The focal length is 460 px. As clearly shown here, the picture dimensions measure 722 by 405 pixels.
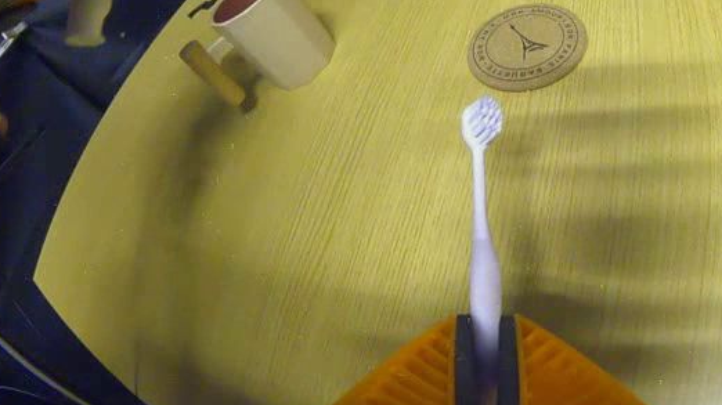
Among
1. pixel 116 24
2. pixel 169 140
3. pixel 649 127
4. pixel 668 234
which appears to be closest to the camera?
pixel 668 234

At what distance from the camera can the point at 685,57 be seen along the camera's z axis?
8.75 inches

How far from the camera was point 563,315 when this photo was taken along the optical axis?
211 millimetres

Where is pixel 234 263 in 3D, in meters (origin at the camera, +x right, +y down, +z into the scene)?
(-0.104, 0.058, 0.355)

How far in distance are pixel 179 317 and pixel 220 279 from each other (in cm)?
6.5

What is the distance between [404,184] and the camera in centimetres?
30.0

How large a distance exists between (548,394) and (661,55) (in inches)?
10.39

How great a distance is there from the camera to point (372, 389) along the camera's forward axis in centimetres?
10.5

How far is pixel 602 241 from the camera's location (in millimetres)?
215

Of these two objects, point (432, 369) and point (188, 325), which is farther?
point (188, 325)

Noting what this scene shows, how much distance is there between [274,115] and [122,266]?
0.263m

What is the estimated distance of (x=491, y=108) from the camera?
0.608 ft

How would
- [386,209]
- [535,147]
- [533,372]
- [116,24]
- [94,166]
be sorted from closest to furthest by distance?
[533,372] < [535,147] < [386,209] < [94,166] < [116,24]

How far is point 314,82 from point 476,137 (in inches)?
10.03

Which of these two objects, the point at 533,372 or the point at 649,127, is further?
the point at 649,127

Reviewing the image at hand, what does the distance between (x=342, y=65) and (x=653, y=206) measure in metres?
0.295

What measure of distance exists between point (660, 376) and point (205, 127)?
0.470m

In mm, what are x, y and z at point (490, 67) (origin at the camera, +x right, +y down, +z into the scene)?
(92, -112, 303)

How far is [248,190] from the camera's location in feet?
1.254

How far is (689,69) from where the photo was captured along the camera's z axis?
8.59 inches

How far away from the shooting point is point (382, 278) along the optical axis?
27.8cm

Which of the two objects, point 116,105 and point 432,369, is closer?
point 432,369

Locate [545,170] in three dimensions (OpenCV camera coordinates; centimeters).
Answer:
(10.9, -2.0, 25.0)
